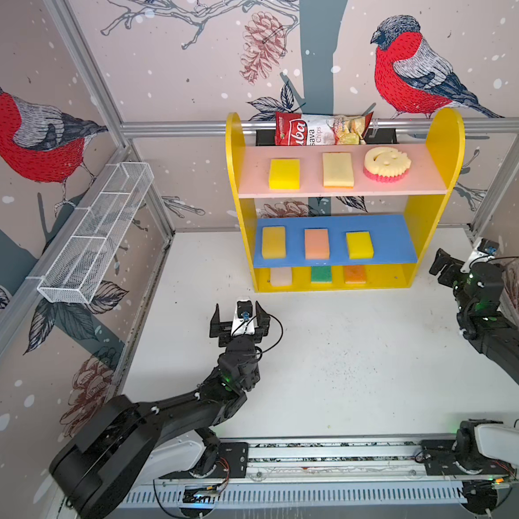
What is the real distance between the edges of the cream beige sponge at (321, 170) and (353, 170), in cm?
7.8
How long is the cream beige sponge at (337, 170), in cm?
12.3
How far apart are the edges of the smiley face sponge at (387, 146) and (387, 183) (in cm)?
10.4
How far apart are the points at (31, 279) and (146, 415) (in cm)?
39.9
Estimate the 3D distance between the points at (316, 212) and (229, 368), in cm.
75.1
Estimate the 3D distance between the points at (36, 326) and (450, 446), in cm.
96.0
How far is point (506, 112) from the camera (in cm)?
93.2
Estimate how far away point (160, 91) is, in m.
0.895
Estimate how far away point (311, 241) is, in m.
0.967
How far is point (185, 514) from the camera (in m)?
0.690
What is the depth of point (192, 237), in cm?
123.9
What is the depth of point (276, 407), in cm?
82.7
